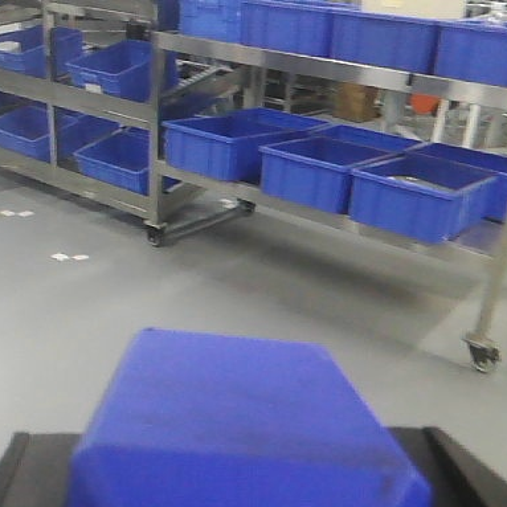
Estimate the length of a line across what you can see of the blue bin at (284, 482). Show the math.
Physical size ≈ 4.2 cm
Endpoints: (69, 482), (425, 482)
Apparent size = 425 - 69 = 356 px
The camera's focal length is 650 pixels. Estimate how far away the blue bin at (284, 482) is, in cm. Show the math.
Depth = focal length * physical size / apparent size = 650 * 4.2 / 356 = 7.7 cm
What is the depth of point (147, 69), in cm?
289.1
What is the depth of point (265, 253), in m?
2.839
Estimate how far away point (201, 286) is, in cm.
250.0
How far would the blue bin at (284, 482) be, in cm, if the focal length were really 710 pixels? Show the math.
Depth = focal length * physical size / apparent size = 710 * 4.2 / 356 = 8.4 cm
